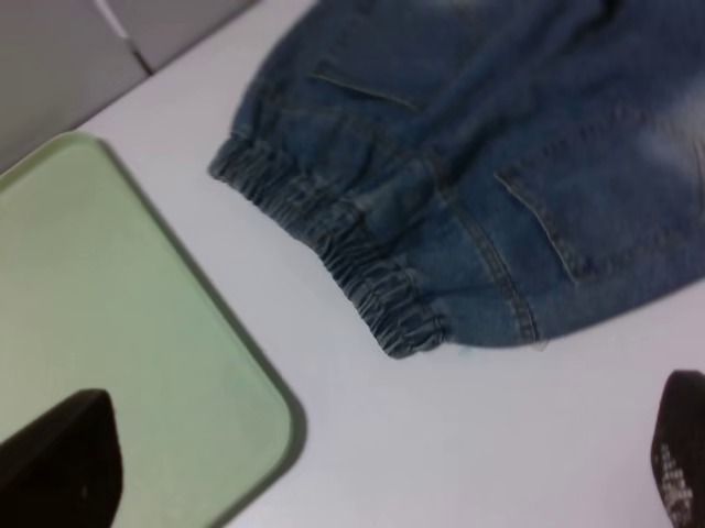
**Question:** Please report the distance between the lens and the surface at (680, 419). Report lengths in centimetres.
**Answer:** 11cm

**Question:** Please report the distance between the lens and the surface at (636, 153). Report lengths in centimetres.
**Answer:** 42cm

**Question:** Please report the distance between the lens and the surface at (614, 481). Report lengths in centimetres.
**Answer:** 35cm

**Question:** Please report the distance between the lens and the surface at (36, 208). Report lengths in centimetres.
**Answer:** 57cm

**Question:** Please report the distance between the lens and the surface at (40, 436). Report lengths in centimetres.
**Answer:** 10cm

**Question:** Please report the distance between the lens and the surface at (643, 462). Report lengths in centimetres.
**Answer:** 35cm

